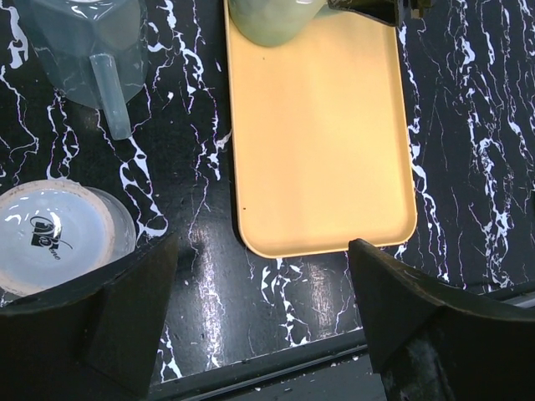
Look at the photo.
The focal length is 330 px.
[request] Vector, fingertips to the grey faceted mug, camera axes x right, y down, z forward, cm.
[reply] (-11.0, -11.9, 5.0)
